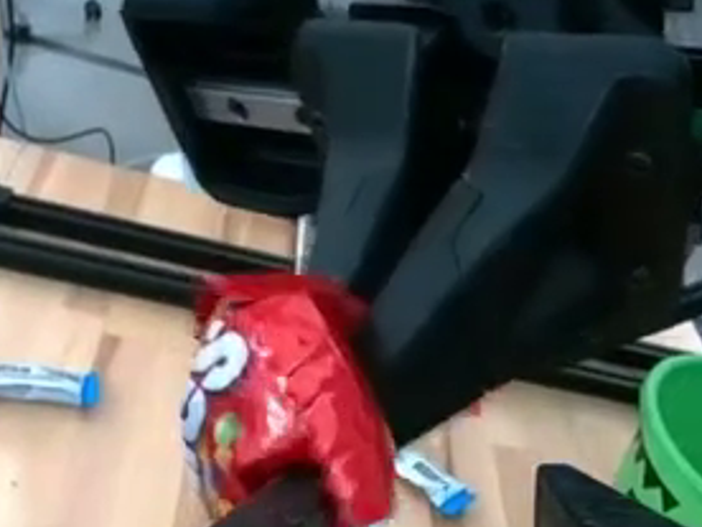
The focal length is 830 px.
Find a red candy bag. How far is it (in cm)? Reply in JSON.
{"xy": [278, 411], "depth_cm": 10.2}
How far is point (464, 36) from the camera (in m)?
0.154
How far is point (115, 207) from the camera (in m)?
0.723
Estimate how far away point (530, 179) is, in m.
0.128
